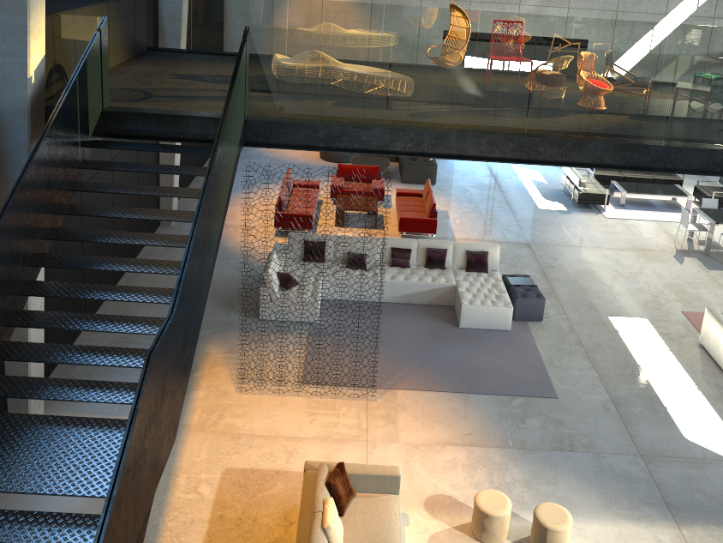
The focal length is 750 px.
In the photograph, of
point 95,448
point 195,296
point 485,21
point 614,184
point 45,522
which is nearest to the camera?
point 45,522

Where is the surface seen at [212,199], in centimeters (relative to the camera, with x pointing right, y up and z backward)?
(-147, 71, -746)

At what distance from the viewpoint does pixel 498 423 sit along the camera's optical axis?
10410mm

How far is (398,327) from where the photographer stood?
12.6 metres

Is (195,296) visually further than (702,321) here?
No

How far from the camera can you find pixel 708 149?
9.15 meters

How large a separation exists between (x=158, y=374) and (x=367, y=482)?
3.35m

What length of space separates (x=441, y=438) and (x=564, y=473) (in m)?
1.53

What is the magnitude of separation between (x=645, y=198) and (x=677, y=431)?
34.2 ft

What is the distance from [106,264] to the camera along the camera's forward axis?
7723 millimetres

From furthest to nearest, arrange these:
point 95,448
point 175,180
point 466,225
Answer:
point 466,225
point 175,180
point 95,448

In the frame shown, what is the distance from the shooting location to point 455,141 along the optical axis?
9234 mm

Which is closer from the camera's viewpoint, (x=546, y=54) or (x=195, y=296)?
(x=195, y=296)

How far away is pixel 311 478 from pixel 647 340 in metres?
6.88

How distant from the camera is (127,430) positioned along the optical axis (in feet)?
17.5

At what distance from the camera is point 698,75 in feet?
38.8

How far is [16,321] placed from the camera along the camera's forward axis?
7252 mm

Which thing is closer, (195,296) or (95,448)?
(95,448)

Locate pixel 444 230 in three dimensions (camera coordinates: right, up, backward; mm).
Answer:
(1825, 909, -16642)

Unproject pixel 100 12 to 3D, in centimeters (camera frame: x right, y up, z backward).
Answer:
(-396, 389, -1097)

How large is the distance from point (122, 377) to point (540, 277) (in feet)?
25.9

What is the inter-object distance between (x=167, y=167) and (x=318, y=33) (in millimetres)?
20006

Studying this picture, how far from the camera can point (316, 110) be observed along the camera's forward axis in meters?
16.0
